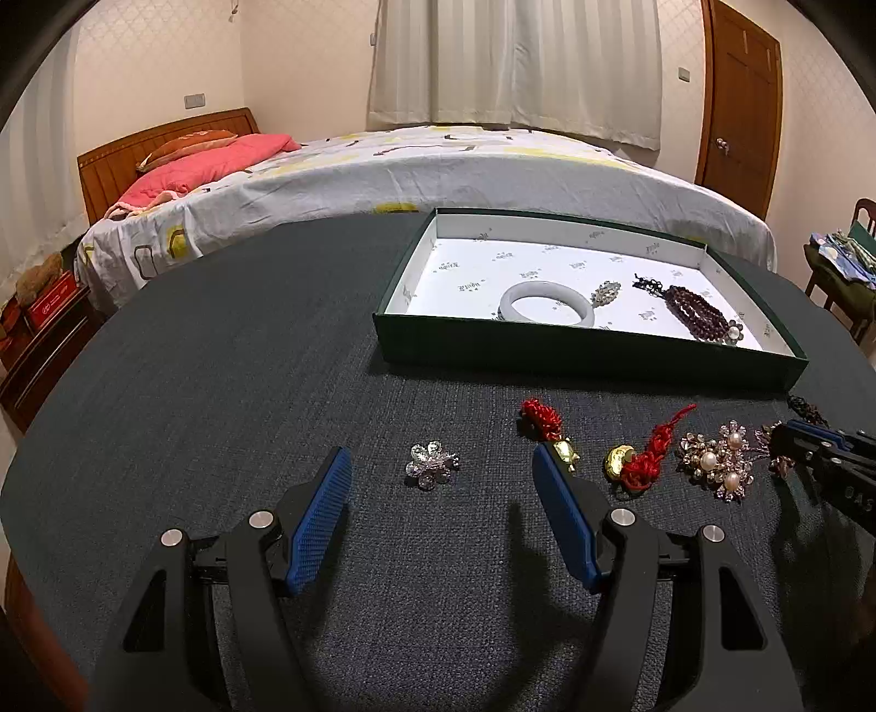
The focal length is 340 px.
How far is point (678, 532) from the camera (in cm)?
11.0
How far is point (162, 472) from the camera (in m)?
0.138
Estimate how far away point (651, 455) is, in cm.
13.2
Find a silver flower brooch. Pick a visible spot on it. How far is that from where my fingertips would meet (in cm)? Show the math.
Where the fingertips would meet: pixel (441, 453), depth ≈ 13.1 cm
Silver flower brooch: pixel (432, 465), depth ≈ 13.9 cm
Forward = object depth - fingertip depth = 13.9 - 13.1 = 0.8 cm
Right of the fingertips ≈ -0.4 cm
Down from the fingertips ≈ 0.8 cm
Distance = √(forward² + right² + down²) = √(0.8² + (-0.4)² + 0.8²) = 1.2 cm
